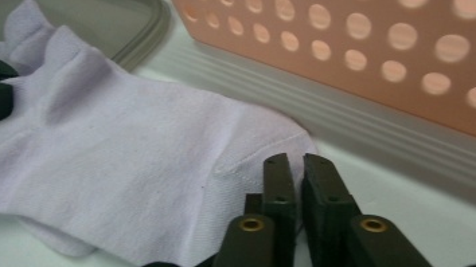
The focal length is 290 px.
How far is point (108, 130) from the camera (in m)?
0.126
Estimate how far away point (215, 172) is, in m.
0.100
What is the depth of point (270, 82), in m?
0.146
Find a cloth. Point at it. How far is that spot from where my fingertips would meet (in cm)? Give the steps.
Where the fingertips would meet: pixel (293, 181), depth ≈ 11.2 cm
Cloth: pixel (128, 154), depth ≈ 11.4 cm
Forward = object depth - fingertip depth = 11.4 - 11.2 = 0.2 cm
Right of the fingertips ≈ -6.5 cm
Down from the fingertips ≈ -1.0 cm
Total distance = √(forward² + right² + down²) = √(0.2² + (-6.5)² + (-1.0)²) = 6.6 cm
